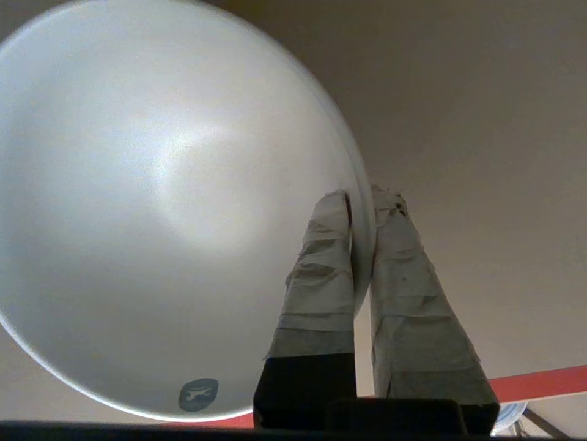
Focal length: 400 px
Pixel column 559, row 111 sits 16.0 centimeters from the camera.
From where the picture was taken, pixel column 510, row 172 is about 16.0 centimeters away.
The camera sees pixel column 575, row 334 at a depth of 14.4 centimeters.
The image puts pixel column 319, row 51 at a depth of 18.6 centimeters.
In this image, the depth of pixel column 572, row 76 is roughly 16.0 centimeters.
